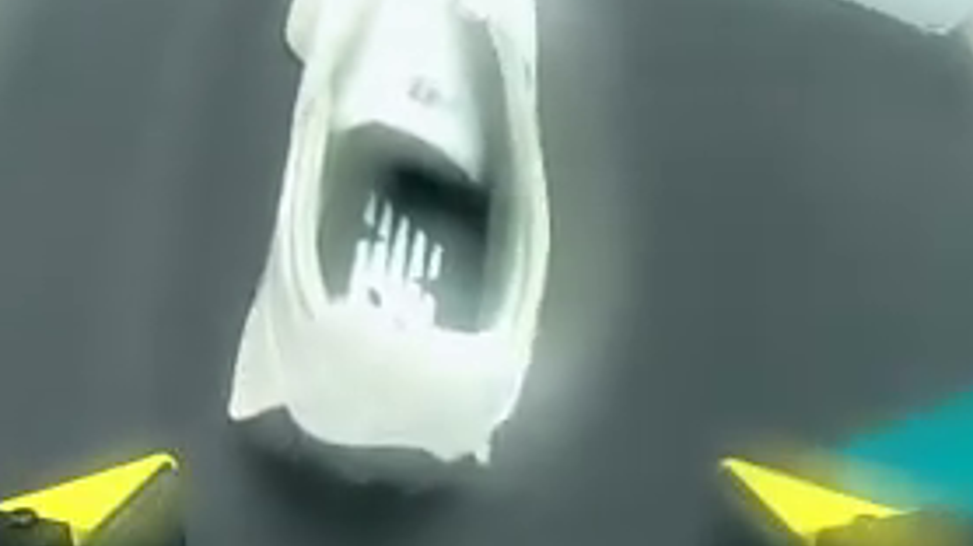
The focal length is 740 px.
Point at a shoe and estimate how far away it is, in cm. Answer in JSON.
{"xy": [435, 229], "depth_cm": 22.4}
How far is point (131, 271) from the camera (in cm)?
25.8
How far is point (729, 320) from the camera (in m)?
0.32
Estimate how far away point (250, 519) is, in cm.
22.9
